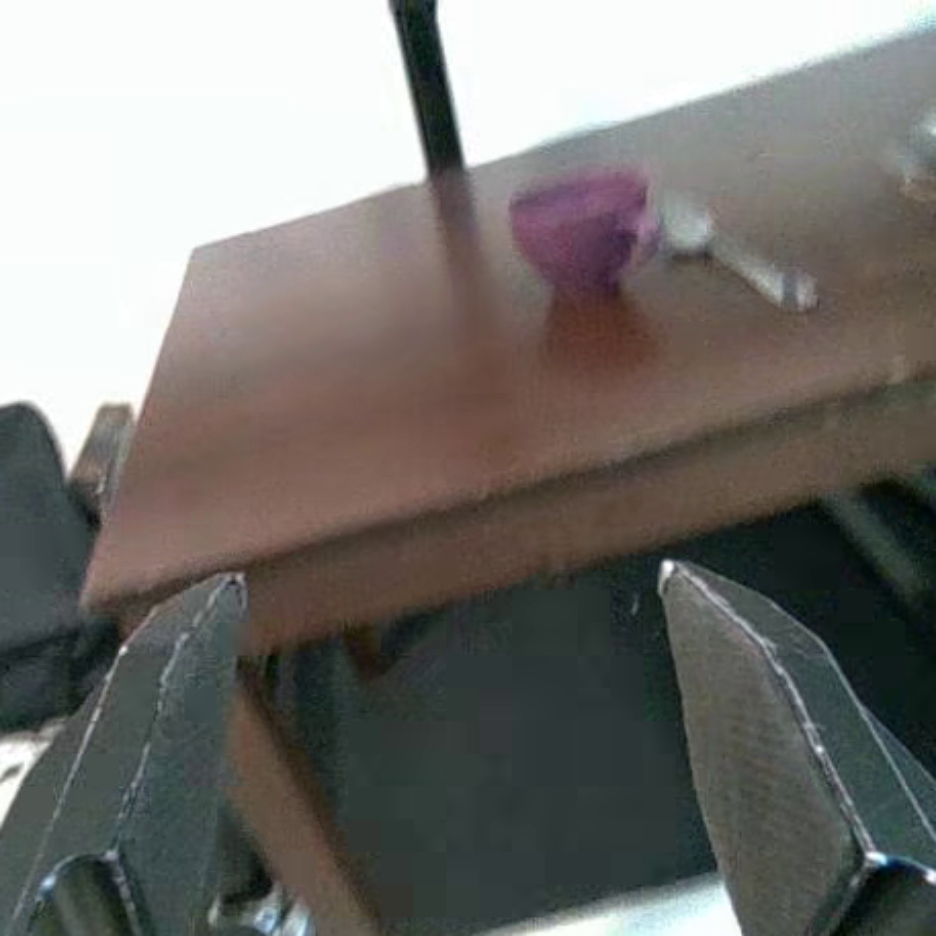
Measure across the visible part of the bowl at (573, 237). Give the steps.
Real span ≈ 9.0 cm
Opposite edges: (521, 251), (656, 217)
Span in pixels = √((656 - 521)² + (251 - 217)²) = 139 px
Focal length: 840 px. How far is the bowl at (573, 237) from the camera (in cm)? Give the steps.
Distance = focal length · real span / span in pixels = 840 · 9.0 / 139 = 54.4 cm
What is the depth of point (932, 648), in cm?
96.8
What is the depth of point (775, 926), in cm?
7.9
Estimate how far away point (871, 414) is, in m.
0.424
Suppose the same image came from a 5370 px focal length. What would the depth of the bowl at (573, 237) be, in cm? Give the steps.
Distance = focal length · real span / span in pixels = 5370 · 9.0 / 139 = 347.7 cm
